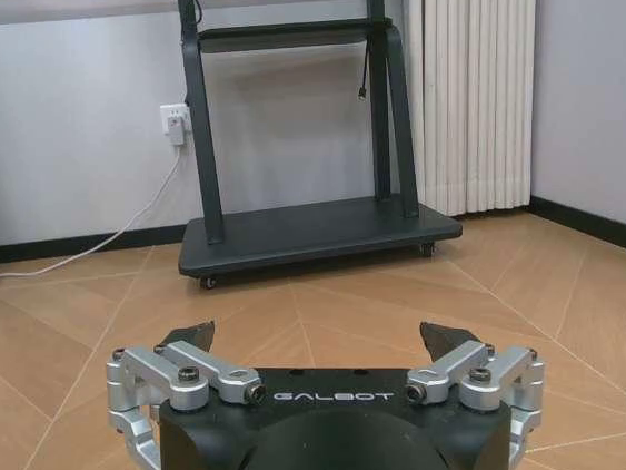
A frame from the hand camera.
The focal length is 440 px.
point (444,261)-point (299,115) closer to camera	point (444,261)
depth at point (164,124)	1.31 m
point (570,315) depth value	0.81 m
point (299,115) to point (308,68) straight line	0.14 m
